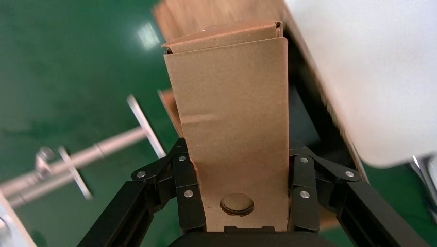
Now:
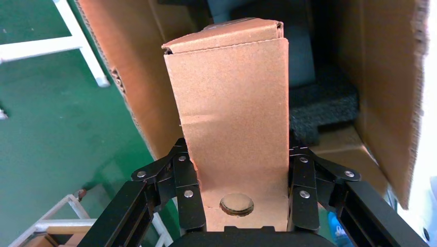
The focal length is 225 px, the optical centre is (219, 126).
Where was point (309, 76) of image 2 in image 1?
[310, 138]
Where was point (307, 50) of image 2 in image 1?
[303, 121]
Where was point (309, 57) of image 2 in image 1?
[306, 125]
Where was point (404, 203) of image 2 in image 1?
hidden
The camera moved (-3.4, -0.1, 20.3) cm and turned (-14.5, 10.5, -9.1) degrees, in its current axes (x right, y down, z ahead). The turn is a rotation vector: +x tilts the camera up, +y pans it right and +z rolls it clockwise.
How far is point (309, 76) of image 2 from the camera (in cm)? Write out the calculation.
Same point in image 1: (310, 138)
Lens distortion: small
Corrected for the turn = (310, 138) rotated by (14.5, -10.5, 9.1) degrees = (267, 92)
Shift in x = 267 − 309 = -42 px
Pixels from centre = 267 − 219 = 48 px
Depth = (focal length × move right − pixels from centre × move ahead) ÷ shift = (225 × (-3.4) − 48 × 20.3) ÷ (-42) = (-765 − 974.4) ÷ (-42) = -1739.4 ÷ (-42) = 41.4 cm
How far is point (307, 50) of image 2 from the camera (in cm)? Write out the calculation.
Same point in image 1: (303, 121)
Lens distortion: small
Corrected for the turn = (303, 121) rotated by (14.5, -10.5, 9.1) degrees = (265, 74)
Shift in x = 265 − 307 = -42 px
Pixels from centre = 265 − 219 = 46 px
Depth = (focal length × move right − pixels from centre × move ahead) ÷ shift = (225 × (-3.4) − 46 × 20.3) ÷ (-42) = (-765 − 933.8) ÷ (-42) = -1698.8 ÷ (-42) = 40.4 cm
